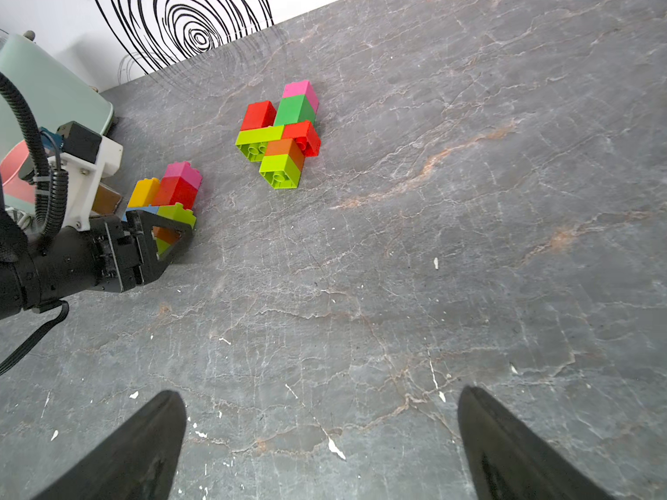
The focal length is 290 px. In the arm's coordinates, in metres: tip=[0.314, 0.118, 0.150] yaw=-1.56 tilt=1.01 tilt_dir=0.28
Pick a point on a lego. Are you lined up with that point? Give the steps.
Lego: at (301, 131)
Where the gripper would land if lowered straight down: (399, 404)
Error right in the picture ~ -0.067 m
Error up in the picture ~ 0.237 m
Picture right, in the arm's axes = (cos(yaw), sin(yaw)) = (cos(-1.56), sin(-1.56)) = (0.011, -1.000)
Picture up, in the arm's axes = (-sin(yaw), cos(yaw)) = (1.000, 0.011)
Move = error right * picture right + error up * picture up = -0.067 * (0.011, -1.000) + 0.237 * (1.000, 0.011) = (0.236, 0.070) m
Target = tip + move = (0.314, 0.118) + (0.236, 0.070) = (0.550, 0.188) m
Length of the move = sqrt(0.236**2 + 0.070**2) = 0.246 m
Lined up (within 0.02 m)? 0.246 >= 0.02, so no
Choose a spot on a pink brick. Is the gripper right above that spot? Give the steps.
Pink brick: at (295, 89)
Where the gripper would land if lowered straight down: (399, 404)
Error right in the picture ~ -0.076 m
Error up in the picture ~ 0.300 m
Picture right, in the arm's axes = (cos(yaw), sin(yaw)) = (cos(-1.56), sin(-1.56)) = (0.011, -1.000)
Picture up, in the arm's axes = (-sin(yaw), cos(yaw)) = (1.000, 0.011)
Move = error right * picture right + error up * picture up = -0.076 * (0.011, -1.000) + 0.300 * (1.000, 0.011) = (0.299, 0.079) m
Target = tip + move = (0.314, 0.118) + (0.299, 0.079) = (0.613, 0.197) m
Length of the move = sqrt(0.299**2 + 0.079**2) = 0.309 m
Lined up (within 0.02 m)? 0.309 >= 0.02, so no
